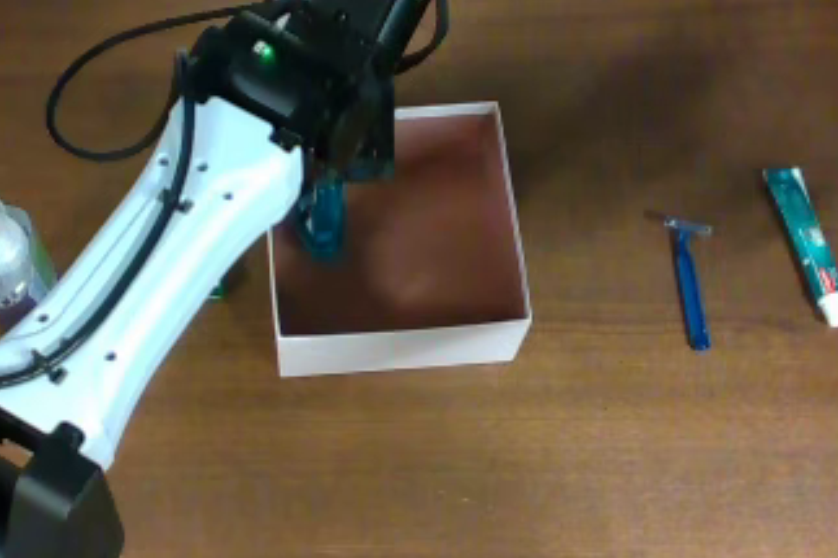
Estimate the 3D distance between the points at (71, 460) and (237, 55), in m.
0.210
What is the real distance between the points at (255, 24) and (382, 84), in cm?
18.2
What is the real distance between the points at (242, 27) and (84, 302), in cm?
16.1
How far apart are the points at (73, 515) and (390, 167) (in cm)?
35.7
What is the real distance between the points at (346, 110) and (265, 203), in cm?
6.1
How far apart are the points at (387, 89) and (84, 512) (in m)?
0.370
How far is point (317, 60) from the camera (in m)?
0.560
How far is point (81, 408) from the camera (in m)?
0.475
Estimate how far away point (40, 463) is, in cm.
46.2
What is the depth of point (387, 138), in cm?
73.9
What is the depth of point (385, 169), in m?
0.741
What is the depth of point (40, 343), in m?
0.489
